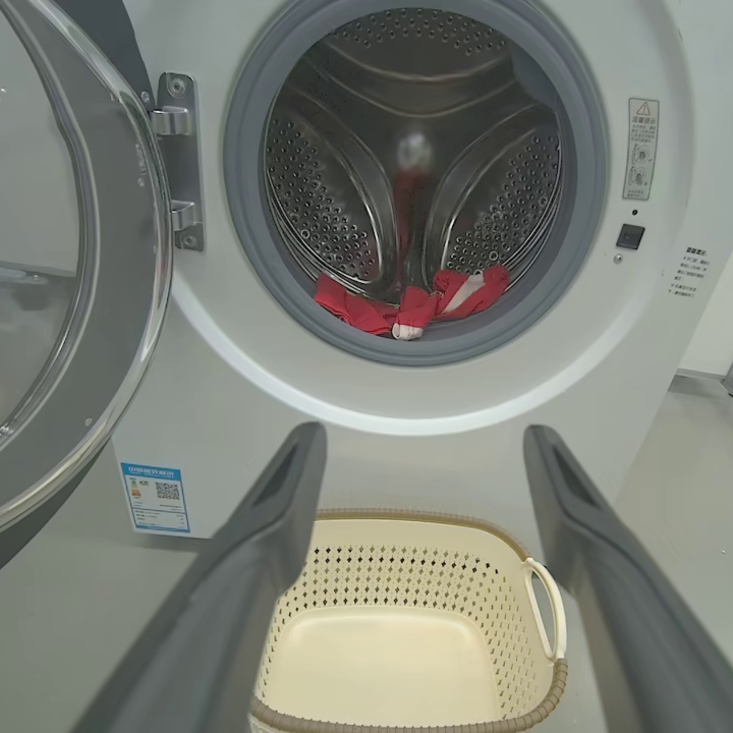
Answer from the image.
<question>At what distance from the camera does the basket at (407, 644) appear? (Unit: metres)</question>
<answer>It's about 0.542 m away.</answer>
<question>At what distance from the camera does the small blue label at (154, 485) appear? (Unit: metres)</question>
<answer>It's about 0.551 m away.</answer>
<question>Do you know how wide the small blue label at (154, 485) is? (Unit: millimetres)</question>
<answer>Close to 66 mm.</answer>
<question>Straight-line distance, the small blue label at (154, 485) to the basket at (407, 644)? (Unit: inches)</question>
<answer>Around 13.0 in, point to point.</answer>
